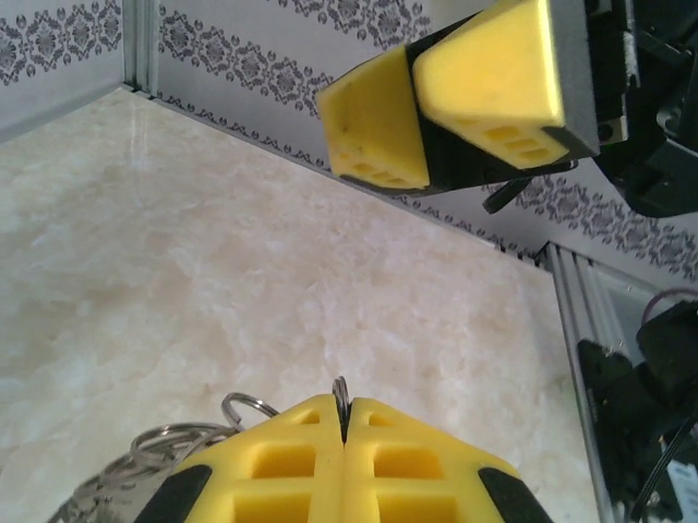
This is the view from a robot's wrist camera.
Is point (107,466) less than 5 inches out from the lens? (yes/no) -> No
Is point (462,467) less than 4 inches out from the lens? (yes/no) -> Yes
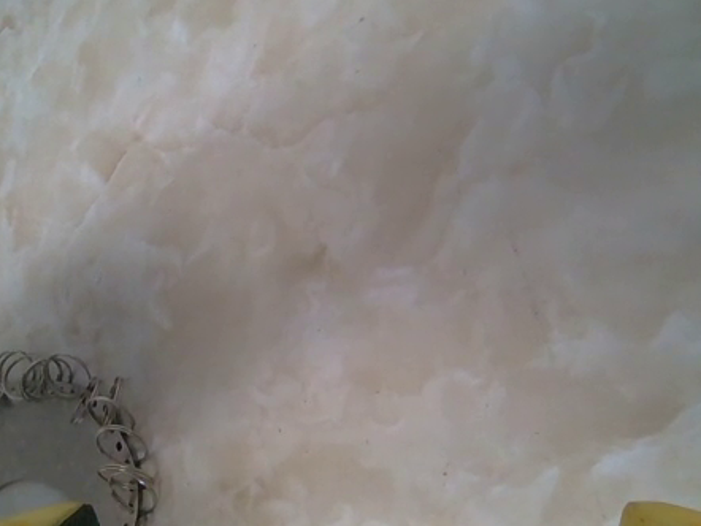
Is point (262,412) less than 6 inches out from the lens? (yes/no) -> No
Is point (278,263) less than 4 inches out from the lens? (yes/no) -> No
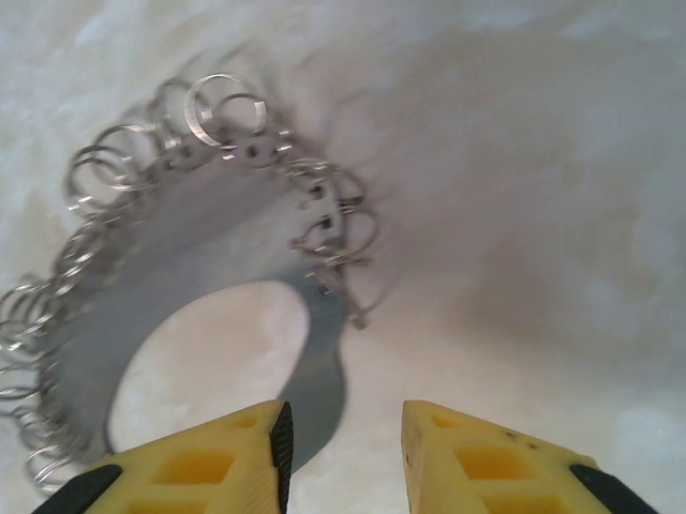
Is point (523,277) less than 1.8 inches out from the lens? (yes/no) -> No
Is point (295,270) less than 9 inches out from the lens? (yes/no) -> Yes
